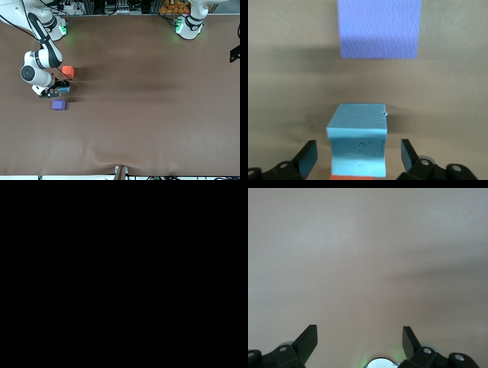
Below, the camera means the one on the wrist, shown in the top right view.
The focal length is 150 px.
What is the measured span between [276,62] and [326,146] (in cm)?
13.8

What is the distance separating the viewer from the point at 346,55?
0.445 feet

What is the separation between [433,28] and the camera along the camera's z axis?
15.8cm

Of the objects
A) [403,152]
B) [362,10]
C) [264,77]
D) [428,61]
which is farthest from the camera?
[264,77]

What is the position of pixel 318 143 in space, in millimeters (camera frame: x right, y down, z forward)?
(-77, 81, 223)

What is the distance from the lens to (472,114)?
0.188 metres

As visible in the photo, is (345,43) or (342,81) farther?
(342,81)

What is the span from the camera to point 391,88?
18.5 cm

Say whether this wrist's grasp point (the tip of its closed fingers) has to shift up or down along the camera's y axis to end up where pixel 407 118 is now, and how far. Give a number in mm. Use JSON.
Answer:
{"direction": "up", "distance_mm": 22}

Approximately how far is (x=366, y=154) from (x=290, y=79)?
0.137 m

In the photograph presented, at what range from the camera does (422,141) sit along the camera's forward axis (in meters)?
0.207

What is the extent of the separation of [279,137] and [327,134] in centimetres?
7.8

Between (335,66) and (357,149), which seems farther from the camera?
(335,66)

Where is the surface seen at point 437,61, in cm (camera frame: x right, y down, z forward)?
(8.1, -3.4, 16.9)

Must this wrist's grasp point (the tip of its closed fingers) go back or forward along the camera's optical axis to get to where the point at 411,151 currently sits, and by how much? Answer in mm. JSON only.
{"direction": "back", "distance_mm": 41}

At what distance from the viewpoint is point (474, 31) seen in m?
0.156

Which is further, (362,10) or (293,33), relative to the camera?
(293,33)

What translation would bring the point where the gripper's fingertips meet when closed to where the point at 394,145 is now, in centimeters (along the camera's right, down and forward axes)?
(4.9, 2.1, 5.0)

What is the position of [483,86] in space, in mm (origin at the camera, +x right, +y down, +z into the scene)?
(139, -5, 175)

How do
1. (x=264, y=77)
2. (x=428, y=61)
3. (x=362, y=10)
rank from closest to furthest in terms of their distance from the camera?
(x=362, y=10), (x=428, y=61), (x=264, y=77)

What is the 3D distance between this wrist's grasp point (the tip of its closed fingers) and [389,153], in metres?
0.078

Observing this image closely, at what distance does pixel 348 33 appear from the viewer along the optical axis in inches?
4.89

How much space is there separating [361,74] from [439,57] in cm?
9.4

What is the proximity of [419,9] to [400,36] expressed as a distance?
0.085 ft

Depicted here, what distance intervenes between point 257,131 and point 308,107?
3.95 inches

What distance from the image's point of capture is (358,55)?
0.136 m

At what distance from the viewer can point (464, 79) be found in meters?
0.174
